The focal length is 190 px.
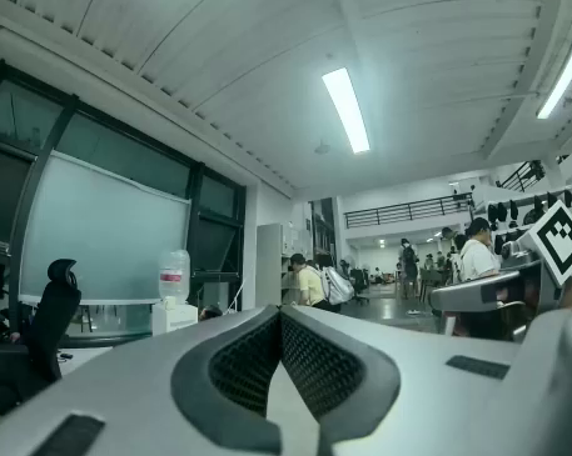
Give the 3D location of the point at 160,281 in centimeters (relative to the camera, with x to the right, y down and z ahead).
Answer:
(-104.6, 46.9, 138.0)

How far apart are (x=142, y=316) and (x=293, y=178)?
3.206 m

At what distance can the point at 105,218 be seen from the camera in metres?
1.328

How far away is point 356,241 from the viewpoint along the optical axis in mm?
5399

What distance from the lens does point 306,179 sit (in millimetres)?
3616

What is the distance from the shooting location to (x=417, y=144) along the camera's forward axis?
94.94 inches

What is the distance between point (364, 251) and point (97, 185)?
5.782 m

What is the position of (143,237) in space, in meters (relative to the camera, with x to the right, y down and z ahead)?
(-1.481, 0.122, 1.668)

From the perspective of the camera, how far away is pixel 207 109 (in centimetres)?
179.1

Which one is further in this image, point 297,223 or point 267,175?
point 297,223

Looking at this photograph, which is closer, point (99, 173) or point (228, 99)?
point (99, 173)

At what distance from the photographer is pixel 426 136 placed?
2219mm

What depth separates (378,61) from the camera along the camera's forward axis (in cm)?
126.2

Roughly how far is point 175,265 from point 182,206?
988 mm

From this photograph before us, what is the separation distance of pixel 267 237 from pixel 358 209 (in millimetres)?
3608

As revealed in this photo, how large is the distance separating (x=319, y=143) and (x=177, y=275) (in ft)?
7.832

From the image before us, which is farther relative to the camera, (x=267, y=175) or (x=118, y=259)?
(x=267, y=175)

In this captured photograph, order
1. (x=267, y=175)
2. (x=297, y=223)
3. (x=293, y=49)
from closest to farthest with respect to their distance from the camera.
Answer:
(x=293, y=49), (x=267, y=175), (x=297, y=223)

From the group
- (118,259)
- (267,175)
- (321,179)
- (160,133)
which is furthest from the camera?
(321,179)

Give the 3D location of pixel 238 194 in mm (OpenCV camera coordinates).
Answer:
(-814, -579, 3132)

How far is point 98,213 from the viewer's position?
1264mm

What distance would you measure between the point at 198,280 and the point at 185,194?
1.137 metres

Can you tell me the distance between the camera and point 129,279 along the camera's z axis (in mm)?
1489
